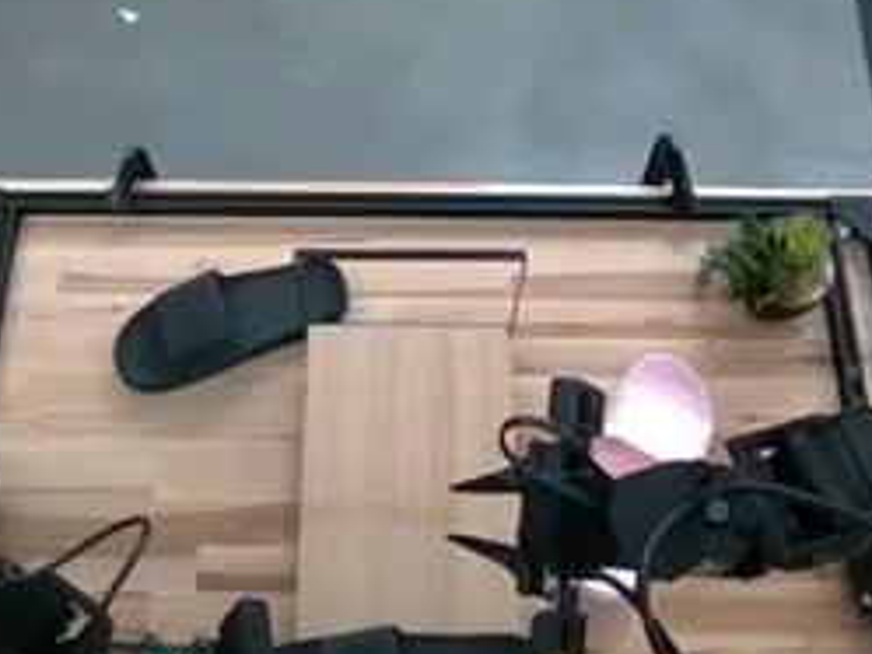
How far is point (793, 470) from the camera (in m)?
0.637
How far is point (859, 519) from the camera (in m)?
0.616
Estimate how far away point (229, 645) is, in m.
0.852
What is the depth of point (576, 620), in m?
0.697
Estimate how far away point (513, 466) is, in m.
0.731
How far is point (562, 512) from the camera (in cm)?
63.9
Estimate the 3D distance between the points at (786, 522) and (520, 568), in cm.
16.6
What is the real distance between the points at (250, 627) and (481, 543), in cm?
21.2
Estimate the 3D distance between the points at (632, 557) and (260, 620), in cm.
31.4
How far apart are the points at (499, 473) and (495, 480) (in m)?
0.005
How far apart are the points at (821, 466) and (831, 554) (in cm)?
4.9
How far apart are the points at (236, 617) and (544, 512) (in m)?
0.310
